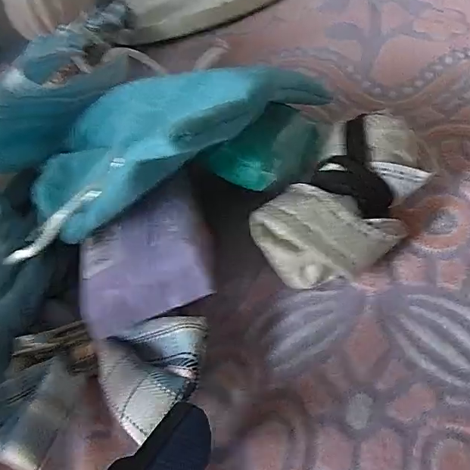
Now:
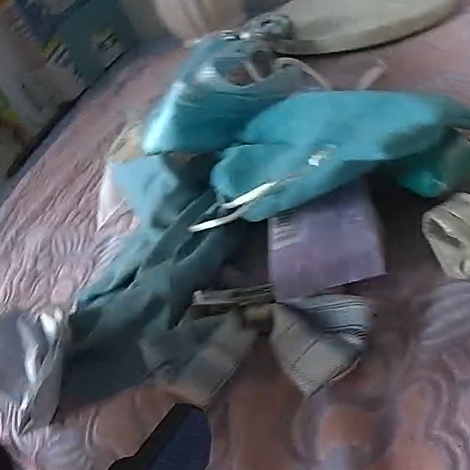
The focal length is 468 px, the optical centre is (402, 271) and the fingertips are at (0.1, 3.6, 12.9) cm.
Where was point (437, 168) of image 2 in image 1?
[264, 155]
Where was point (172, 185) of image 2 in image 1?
out of view
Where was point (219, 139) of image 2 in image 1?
[41, 151]
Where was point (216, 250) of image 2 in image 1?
[36, 283]
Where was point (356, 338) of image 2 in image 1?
[187, 370]
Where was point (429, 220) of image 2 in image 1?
[257, 222]
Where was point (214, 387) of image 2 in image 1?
[44, 449]
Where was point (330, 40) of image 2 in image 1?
[170, 24]
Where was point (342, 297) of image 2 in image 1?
[170, 320]
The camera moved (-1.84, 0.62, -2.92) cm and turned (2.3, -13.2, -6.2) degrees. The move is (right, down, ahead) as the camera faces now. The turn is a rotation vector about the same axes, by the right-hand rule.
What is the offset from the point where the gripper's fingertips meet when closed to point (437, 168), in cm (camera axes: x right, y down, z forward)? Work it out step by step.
Match in image 1: (264, 155)
Lens distortion: too large to triangulate
Depth ~ 16.5 cm
Right of the camera = (x - centre x) * depth / focal length = (437 - 402) * 16.5 / 468 = 1.2 cm
Down from the camera = (y - centre y) * depth / focal length = (168 - 271) * 16.5 / 468 = -3.6 cm
From the fingertips = (right, down, depth) - fingertips = (1.2, -3.6, 16.5) - (0.1, 3.6, 12.9) = (1.1, -7.2, 3.6) cm
Between the fingers? no
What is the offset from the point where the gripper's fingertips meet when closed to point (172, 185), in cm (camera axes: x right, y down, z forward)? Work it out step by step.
Match in image 1: out of view, so can't triangulate
Depth ~ 19.4 cm
Right of the camera ~ -10.6 cm
Down from the camera ~ -4.0 cm
From the fingertips = (right, down, depth) - fingertips = (-10.6, -4.0, 19.4) - (0.1, 3.6, 12.9) = (-10.7, -7.6, 6.5) cm
Between the fingers? no
